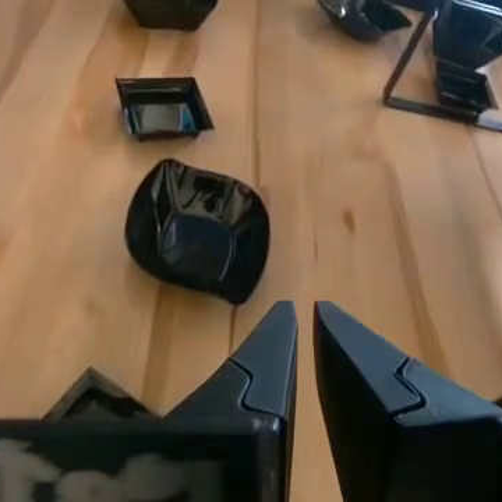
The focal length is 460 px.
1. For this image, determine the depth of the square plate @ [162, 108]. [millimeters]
343 mm
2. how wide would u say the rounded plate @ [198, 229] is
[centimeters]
8 cm
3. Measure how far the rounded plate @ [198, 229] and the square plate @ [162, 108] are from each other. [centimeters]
12 cm
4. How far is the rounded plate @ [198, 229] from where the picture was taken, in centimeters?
28 cm
